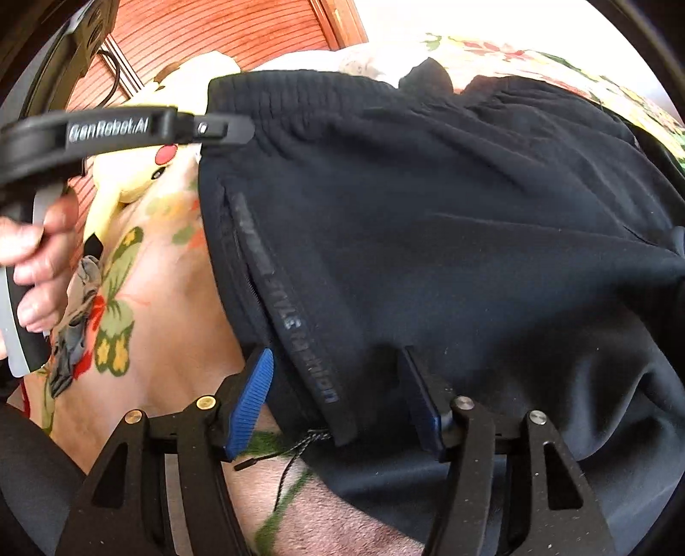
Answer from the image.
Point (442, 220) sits 0.137m from the camera.
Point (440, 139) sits 0.149m from the camera.
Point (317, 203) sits 0.162m from the camera.
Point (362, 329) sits 0.126m from the camera.
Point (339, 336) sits 0.124m from the camera.
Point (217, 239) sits 0.145m from the camera.
